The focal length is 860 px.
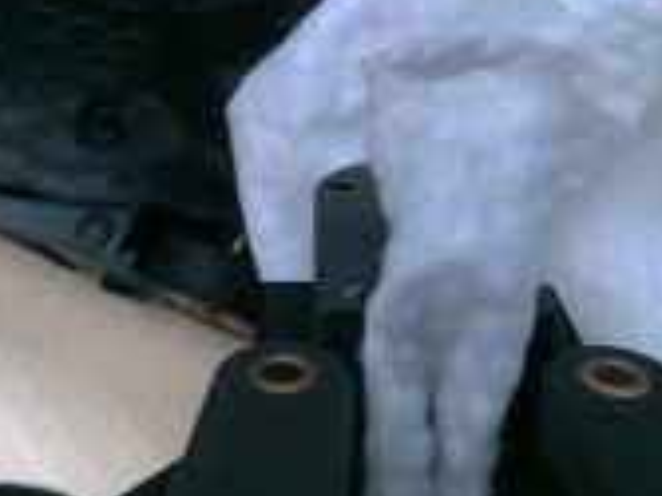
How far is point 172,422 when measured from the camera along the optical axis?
0.443ft

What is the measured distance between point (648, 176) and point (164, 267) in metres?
0.061

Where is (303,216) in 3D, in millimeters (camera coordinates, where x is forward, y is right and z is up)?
(94, -3, 4)

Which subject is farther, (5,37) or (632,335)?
(5,37)

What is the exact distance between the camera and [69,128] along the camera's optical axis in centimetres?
12.9

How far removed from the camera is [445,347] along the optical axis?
0.078 metres

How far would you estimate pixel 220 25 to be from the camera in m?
0.128

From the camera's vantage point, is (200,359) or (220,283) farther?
(200,359)

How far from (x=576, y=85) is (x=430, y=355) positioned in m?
0.033

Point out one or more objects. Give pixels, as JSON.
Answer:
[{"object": "crumpled white wet wipe", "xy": [545, 172]}]

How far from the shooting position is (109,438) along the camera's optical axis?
13.4 cm

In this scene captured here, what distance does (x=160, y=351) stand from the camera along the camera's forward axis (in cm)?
14.0

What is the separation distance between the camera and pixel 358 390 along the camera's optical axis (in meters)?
0.080

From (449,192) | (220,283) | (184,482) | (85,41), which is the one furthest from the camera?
(85,41)

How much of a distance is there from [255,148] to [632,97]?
0.041 meters

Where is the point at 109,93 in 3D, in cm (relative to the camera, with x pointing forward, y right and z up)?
(13.0, -3.4, 2.4)

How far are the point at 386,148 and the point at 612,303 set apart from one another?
0.105 ft

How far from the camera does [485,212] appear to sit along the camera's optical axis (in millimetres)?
78
